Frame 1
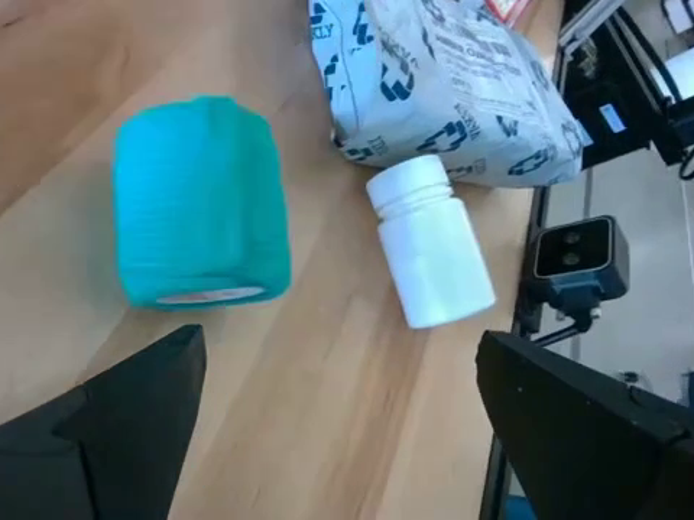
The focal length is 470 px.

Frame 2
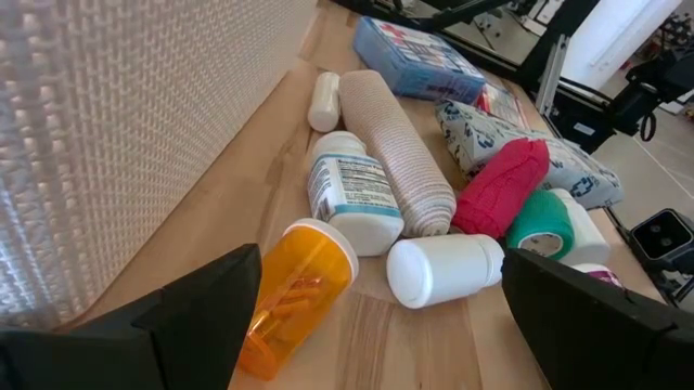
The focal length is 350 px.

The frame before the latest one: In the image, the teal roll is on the left.
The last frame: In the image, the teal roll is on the right.
